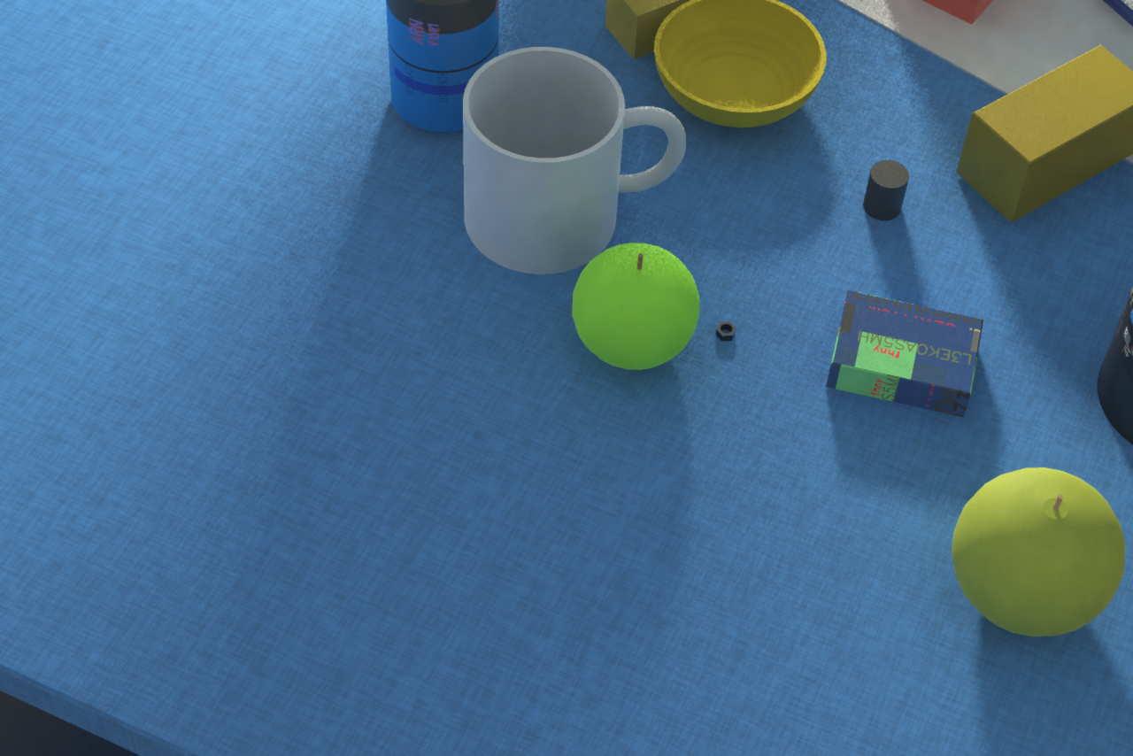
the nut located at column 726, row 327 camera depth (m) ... 1.09
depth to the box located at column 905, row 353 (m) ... 1.06
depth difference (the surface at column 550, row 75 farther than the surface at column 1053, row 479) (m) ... 0.15
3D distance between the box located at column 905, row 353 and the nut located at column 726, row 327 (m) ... 0.10
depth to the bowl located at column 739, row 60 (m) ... 1.21
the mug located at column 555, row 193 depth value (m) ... 1.06
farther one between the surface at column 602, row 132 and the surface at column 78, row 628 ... surface at column 602, row 132
